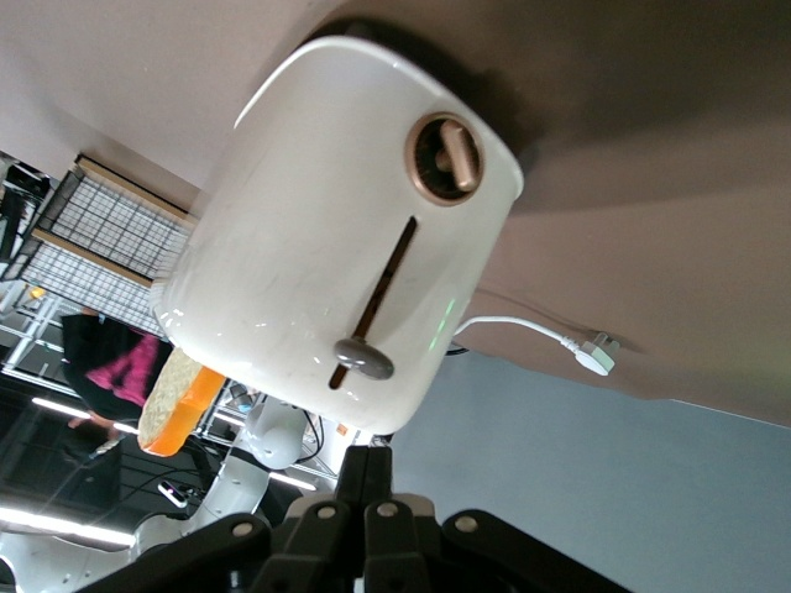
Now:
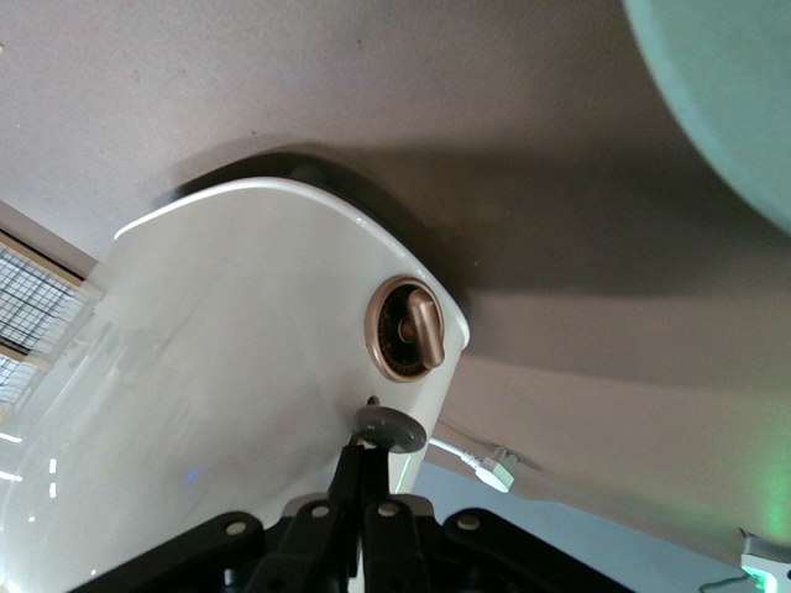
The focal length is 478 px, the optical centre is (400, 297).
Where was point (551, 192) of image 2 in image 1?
out of view
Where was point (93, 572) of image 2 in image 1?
[223, 327]
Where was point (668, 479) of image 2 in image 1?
[775, 332]
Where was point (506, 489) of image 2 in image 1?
[605, 373]
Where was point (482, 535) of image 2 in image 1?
on the gripper
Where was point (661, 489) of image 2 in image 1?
[773, 349]
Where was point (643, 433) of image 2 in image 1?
[730, 269]
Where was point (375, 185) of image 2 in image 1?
[414, 27]
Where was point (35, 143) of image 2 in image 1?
[159, 84]
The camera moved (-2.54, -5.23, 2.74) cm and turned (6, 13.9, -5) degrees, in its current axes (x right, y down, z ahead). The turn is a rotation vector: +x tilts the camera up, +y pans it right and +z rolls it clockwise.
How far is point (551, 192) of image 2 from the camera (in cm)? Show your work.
Same point in image 1: out of view, so can't triangulate
Depth by eye ≈ 14.2 cm
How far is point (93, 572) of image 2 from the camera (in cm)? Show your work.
Same point in image 1: (223, 327)
Lens distortion: small
Corrected for the turn = (223, 327) rotated by (-6, -13.9, 5) degrees = (67, 362)
Disparity in y = 362 - 572 = -210 px
Pixels from centre = 362 - 297 = 65 px
Depth = (focal length × move down - pixels from centre × move ahead) / disparity = (478 × (-5.23) - 65 × 2.74) / (-210) = (-2499.94 - 178.1) / (-210) = -2678.04 / (-210) = 12.8 cm
